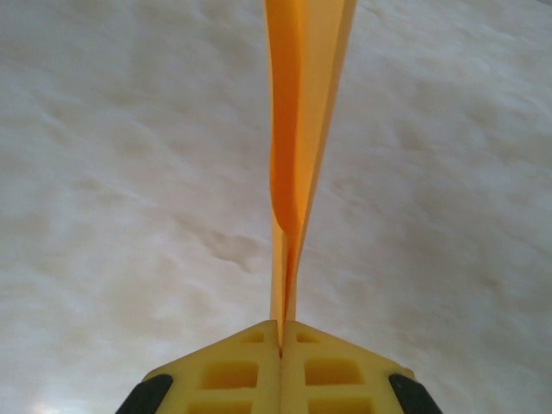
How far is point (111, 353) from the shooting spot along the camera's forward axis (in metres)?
0.26

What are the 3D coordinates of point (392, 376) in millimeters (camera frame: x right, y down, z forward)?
(22, 31, 63)

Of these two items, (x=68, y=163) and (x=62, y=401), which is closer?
(x=62, y=401)

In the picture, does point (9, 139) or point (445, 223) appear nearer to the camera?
point (445, 223)

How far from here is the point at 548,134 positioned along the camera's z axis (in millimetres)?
331

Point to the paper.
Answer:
(304,103)

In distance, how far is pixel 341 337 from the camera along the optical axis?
268 mm

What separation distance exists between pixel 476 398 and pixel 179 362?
0.905 feet

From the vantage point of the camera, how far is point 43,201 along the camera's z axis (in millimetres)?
304

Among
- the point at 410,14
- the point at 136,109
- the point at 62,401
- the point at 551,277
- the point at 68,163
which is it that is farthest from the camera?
the point at 410,14

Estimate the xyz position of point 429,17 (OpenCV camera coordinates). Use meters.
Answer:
(0.175, -0.220, 0.382)

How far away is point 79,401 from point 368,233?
263mm

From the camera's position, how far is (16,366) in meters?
0.26

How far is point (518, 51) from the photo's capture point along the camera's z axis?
0.37 meters

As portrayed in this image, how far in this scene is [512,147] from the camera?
0.33 m

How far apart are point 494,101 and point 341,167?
180 millimetres

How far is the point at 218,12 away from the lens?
382 millimetres

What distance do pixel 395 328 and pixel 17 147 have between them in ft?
1.25
